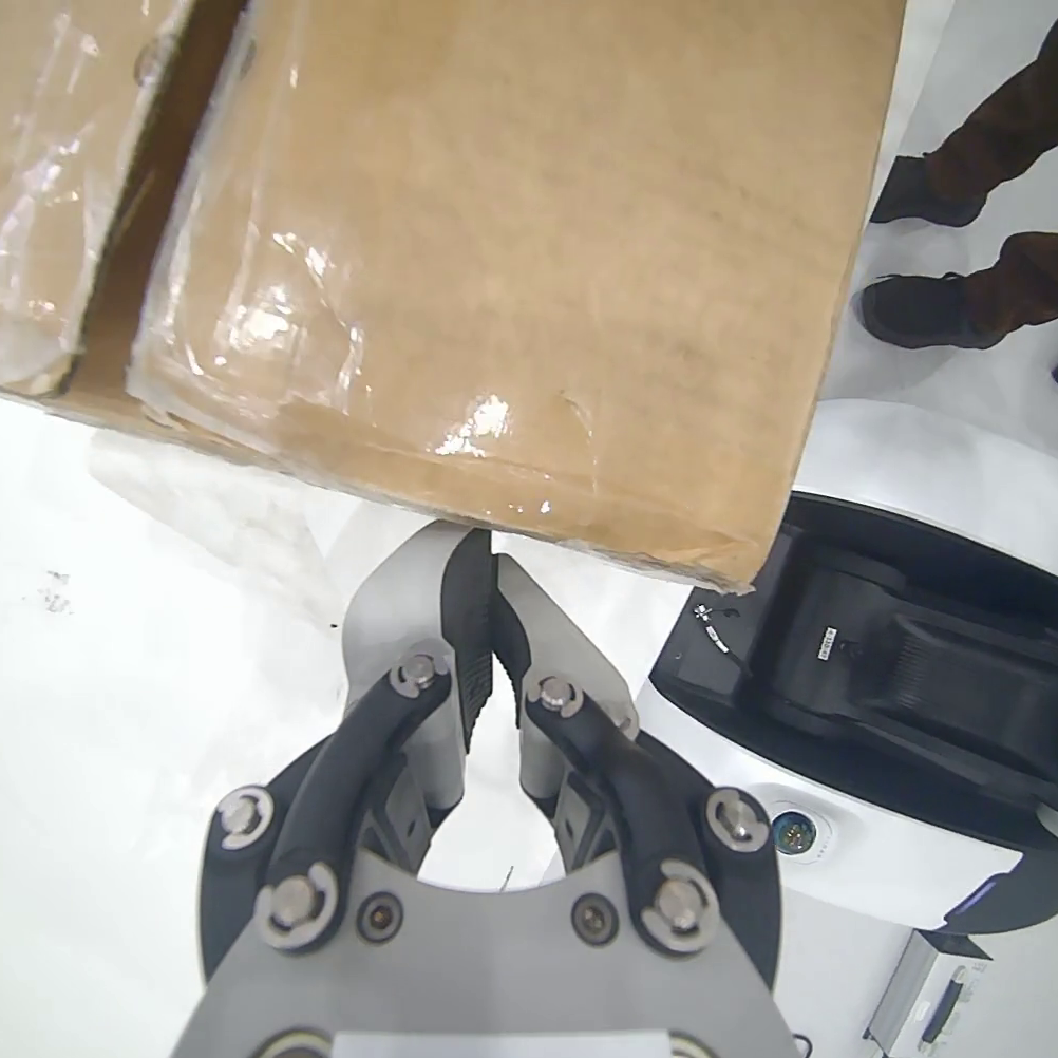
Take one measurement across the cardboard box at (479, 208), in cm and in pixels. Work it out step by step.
True size ≈ 13.3 cm
Edge pixels: (201, 139), (842, 300)
Size in pixels = √((842 - 201)² + (300 - 139)²) = 661 px
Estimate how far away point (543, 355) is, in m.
0.093
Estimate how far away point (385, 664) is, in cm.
9.1
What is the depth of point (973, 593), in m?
0.584
